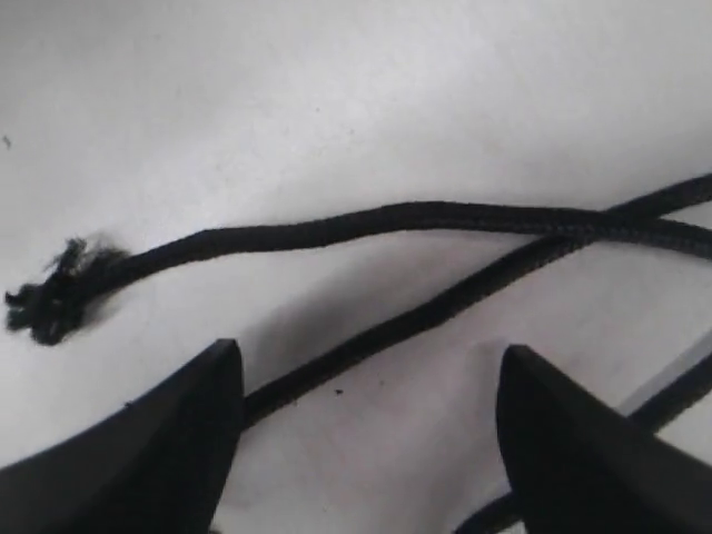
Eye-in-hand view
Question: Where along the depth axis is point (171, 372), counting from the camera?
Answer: Roughly 5.6 in.

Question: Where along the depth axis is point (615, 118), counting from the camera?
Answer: Roughly 5.5 in.

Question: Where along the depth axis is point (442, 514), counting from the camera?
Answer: Roughly 5.8 in.

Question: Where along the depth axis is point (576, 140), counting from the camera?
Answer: Roughly 5.5 in.

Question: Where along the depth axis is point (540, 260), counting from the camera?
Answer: Roughly 5.5 in.

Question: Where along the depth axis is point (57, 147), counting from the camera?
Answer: Roughly 5.4 in.

